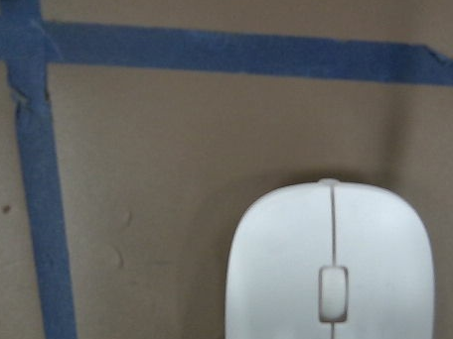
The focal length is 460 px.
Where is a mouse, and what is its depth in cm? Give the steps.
Location: (331, 273)
Edges: (226, 318), (432, 318)
Size in pixels = 432 − 226 = 206 px
True size ≈ 5.6 cm
Distance from the camera = focal length × true size ÷ size in pixels = 460 × 5.6 ÷ 206 = 12.5 cm
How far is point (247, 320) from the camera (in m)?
0.122
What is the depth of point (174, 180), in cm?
13.0
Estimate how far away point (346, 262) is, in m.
0.120
